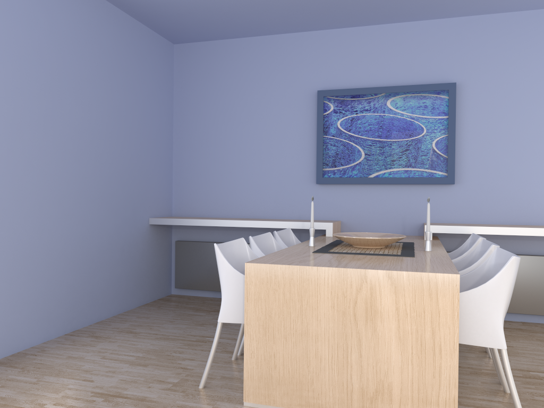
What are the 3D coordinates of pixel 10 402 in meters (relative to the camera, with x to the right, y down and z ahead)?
(-1.31, 1.00, 2.36)

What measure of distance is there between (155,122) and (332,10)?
6.61 feet

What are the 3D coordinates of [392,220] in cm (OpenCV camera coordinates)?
(113, 16, 441)

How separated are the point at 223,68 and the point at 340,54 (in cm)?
122

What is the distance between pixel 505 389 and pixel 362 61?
3080mm

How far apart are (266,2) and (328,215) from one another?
6.56 ft

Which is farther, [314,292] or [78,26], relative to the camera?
[78,26]

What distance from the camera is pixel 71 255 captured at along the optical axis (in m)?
3.61

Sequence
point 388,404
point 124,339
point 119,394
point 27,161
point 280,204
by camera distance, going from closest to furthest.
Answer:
point 388,404 → point 119,394 → point 27,161 → point 124,339 → point 280,204

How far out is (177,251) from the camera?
499cm

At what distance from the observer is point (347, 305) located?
2207mm

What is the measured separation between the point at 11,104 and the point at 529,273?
13.7 ft

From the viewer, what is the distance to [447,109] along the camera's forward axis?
13.8ft

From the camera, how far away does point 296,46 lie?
4677mm

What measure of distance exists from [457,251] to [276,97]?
2266 millimetres

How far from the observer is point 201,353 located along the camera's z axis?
124 inches

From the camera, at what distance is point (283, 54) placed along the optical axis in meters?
4.72

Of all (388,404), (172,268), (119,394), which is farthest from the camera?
(172,268)

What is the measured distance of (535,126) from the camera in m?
4.06

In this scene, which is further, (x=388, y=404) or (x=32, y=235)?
(x=32, y=235)

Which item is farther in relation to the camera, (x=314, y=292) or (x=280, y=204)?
(x=280, y=204)

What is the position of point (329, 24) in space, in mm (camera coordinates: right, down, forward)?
(538, -1696, 4442)

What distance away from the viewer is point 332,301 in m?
2.23
